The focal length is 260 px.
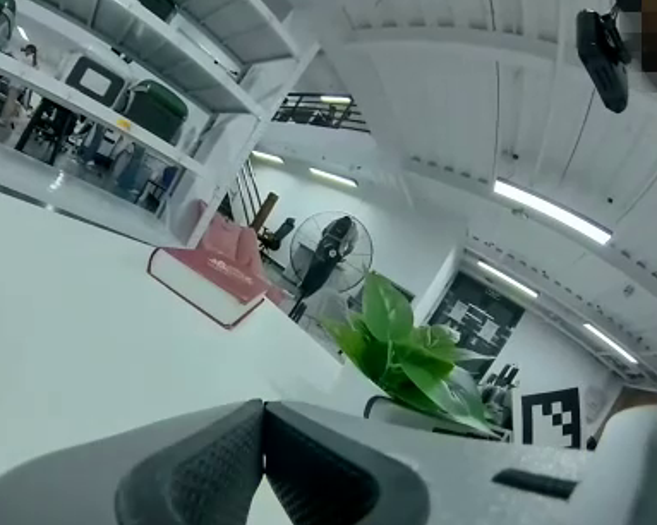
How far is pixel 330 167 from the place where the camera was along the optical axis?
4763 millimetres

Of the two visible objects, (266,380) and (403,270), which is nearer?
(266,380)

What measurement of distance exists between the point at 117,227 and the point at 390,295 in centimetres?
117.3

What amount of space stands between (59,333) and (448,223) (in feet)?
15.128

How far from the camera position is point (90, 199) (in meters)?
0.899

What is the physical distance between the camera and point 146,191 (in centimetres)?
313.7

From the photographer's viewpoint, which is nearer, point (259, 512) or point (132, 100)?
point (259, 512)

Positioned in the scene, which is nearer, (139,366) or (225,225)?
(139,366)

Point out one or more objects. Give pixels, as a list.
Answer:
- fan (326, 254)

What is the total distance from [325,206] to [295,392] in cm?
476.5

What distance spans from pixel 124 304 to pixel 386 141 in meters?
3.416

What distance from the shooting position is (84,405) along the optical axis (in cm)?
10.3

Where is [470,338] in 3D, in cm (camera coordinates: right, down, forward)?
(277.3, 141.0, 483.0)

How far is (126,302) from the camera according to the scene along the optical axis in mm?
238

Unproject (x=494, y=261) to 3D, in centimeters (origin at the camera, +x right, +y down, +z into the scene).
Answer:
(288.2, -3.0, 436.3)

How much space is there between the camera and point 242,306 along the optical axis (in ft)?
1.175

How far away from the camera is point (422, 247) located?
4.209m

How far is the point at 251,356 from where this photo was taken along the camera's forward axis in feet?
1.074
